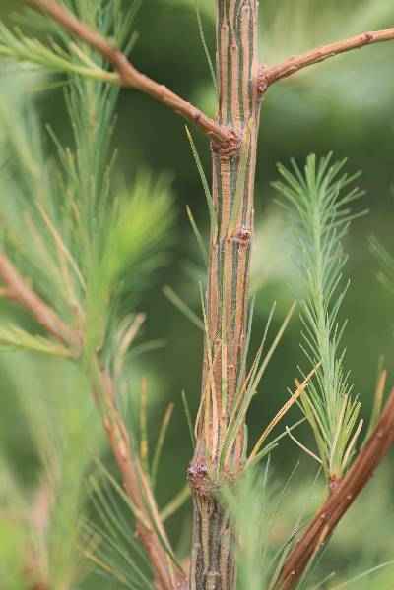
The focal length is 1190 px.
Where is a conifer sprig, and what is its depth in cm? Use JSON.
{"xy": [324, 299], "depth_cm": 28.2}
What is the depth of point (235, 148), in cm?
25.6
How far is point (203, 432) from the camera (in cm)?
26.1
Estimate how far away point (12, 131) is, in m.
0.325
